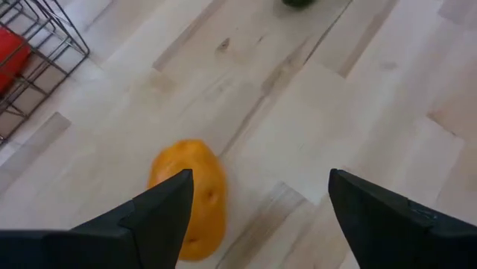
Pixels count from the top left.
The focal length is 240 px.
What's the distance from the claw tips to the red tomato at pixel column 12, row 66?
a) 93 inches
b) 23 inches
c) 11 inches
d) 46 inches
c
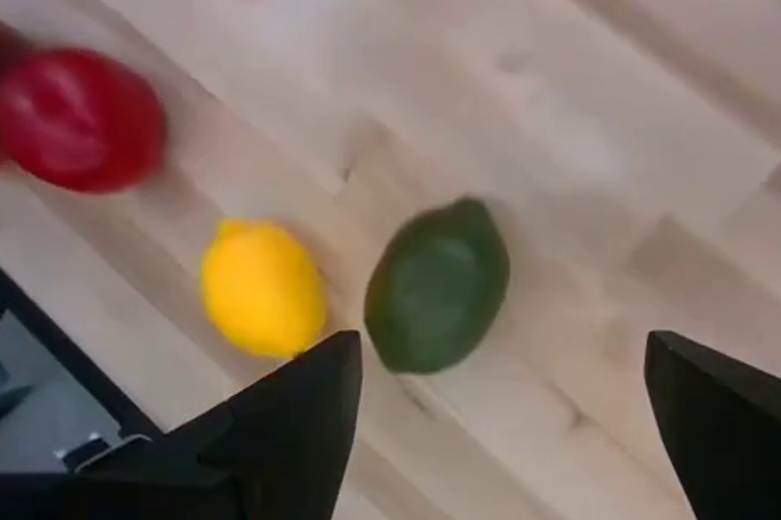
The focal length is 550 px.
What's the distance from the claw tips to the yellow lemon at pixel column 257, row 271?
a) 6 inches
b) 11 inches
a
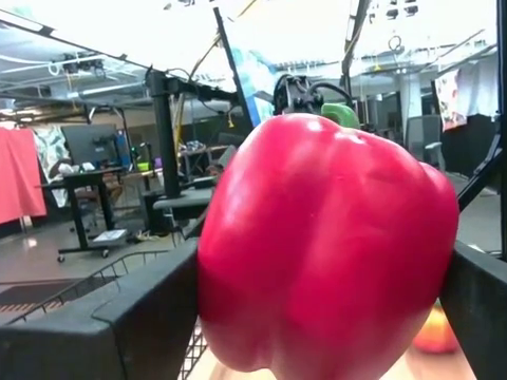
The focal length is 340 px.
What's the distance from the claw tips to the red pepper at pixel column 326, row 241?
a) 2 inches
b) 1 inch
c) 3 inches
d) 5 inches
b
